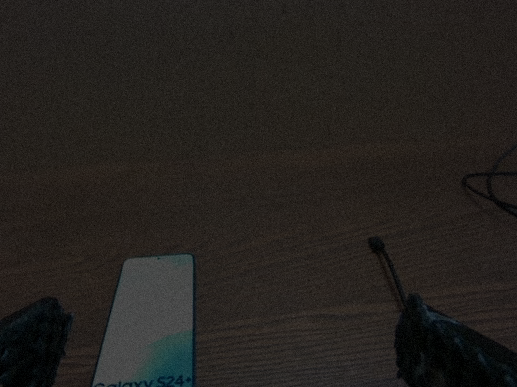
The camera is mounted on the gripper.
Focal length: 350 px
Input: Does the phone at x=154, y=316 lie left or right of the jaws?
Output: left
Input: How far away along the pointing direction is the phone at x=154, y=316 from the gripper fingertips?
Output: 154 millimeters
